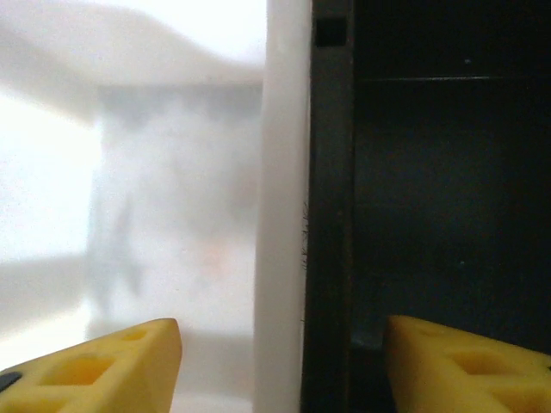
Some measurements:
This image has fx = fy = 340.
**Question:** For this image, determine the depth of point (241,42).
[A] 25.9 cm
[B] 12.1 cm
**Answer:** B

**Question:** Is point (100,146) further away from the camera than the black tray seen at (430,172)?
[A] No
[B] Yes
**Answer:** B

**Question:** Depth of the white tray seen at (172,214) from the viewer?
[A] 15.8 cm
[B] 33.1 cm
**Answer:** A

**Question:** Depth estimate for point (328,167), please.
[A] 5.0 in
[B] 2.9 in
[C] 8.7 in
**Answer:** B

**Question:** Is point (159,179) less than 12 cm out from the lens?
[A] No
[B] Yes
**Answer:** A

